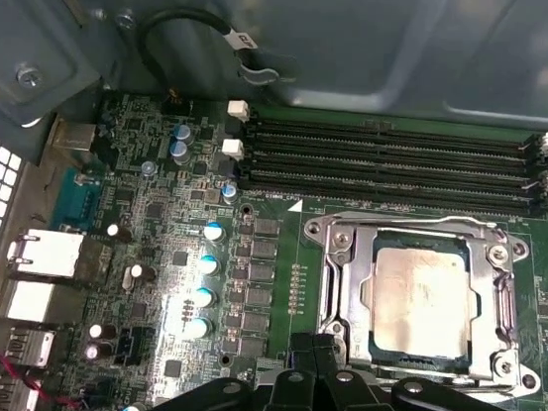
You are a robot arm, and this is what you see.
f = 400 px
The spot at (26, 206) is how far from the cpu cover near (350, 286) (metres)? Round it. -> I'd say 0.14m.
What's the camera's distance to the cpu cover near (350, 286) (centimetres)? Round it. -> I'd say 17cm.
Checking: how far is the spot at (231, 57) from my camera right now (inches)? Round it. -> Estimated at 7in.
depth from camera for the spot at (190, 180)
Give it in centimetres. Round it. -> 19cm from the camera.
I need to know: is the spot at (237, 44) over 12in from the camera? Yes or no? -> No.
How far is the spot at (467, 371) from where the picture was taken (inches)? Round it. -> Maybe 6in.
